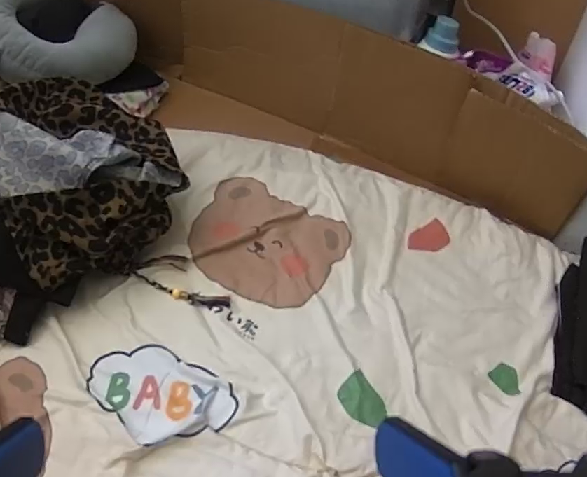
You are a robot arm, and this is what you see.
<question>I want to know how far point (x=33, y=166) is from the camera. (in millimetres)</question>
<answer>Measured from the camera, point (x=33, y=166) is 568 millimetres away.</answer>
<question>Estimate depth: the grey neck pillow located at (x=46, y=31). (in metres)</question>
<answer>Along the camera's viewing axis, the grey neck pillow located at (x=46, y=31) is 0.741 metres out.</answer>
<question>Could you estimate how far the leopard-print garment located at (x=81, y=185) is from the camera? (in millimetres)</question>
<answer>The leopard-print garment located at (x=81, y=185) sits 562 millimetres from the camera.</answer>
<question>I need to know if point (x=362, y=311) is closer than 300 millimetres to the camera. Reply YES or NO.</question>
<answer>NO</answer>
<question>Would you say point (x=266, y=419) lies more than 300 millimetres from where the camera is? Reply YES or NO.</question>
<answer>YES</answer>
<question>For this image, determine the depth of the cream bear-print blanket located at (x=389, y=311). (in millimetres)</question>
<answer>The cream bear-print blanket located at (x=389, y=311) is at a depth of 675 millimetres.</answer>
